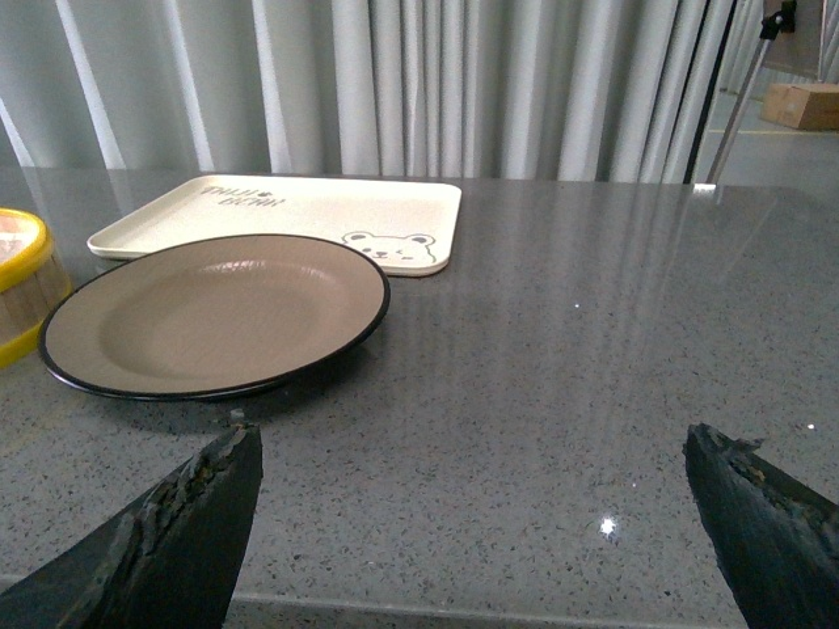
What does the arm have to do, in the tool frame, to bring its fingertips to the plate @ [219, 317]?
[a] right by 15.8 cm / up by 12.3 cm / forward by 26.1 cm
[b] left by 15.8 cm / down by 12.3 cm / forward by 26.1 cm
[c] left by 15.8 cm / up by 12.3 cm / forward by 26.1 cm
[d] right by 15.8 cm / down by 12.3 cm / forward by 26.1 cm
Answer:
[b] left by 15.8 cm / down by 12.3 cm / forward by 26.1 cm
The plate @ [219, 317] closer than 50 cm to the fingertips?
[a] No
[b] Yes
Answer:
[b] Yes
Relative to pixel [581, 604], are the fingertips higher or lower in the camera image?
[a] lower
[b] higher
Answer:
[b] higher
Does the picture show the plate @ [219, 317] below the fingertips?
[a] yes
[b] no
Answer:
[b] no
